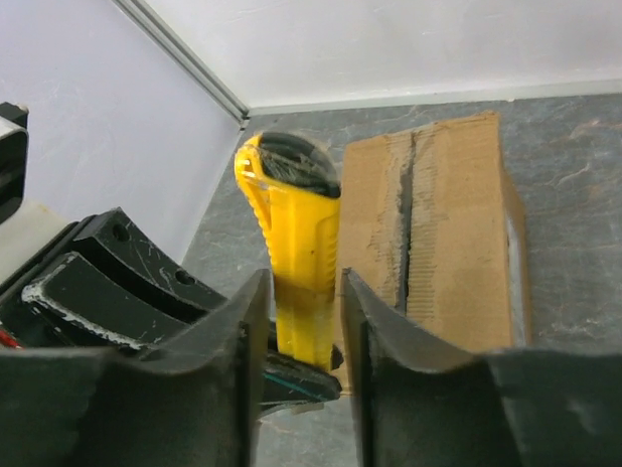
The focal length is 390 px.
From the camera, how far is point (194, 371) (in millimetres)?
62

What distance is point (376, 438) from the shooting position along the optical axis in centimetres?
8.6

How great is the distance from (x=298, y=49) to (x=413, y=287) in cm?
50.5

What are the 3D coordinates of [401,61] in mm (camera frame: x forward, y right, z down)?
(602, 139, -264)

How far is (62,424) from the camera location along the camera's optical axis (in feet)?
0.112

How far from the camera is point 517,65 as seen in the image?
20.99 inches

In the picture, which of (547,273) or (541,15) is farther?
(541,15)

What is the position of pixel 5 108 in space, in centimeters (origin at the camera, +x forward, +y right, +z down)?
(13.3, -10.5, -4.3)

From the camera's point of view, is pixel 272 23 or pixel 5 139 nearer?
pixel 5 139

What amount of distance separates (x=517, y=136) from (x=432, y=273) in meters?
0.313

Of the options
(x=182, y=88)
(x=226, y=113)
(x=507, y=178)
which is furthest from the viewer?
(x=226, y=113)

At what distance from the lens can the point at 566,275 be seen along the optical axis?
0.421m

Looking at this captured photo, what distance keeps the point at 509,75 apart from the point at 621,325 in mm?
357

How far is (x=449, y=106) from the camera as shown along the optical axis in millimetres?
594

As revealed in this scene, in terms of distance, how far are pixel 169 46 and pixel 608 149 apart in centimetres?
72.3

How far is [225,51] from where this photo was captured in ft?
2.408

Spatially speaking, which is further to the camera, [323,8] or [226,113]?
[226,113]

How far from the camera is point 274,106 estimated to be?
0.823 metres

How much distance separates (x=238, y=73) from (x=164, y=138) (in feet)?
0.641

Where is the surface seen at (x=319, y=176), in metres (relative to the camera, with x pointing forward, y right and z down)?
(0.120, 0.003, -0.017)

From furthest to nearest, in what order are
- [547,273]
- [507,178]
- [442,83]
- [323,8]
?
[442,83] → [323,8] → [547,273] → [507,178]

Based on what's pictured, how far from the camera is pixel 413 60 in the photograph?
0.592m

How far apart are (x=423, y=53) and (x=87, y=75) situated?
543 millimetres
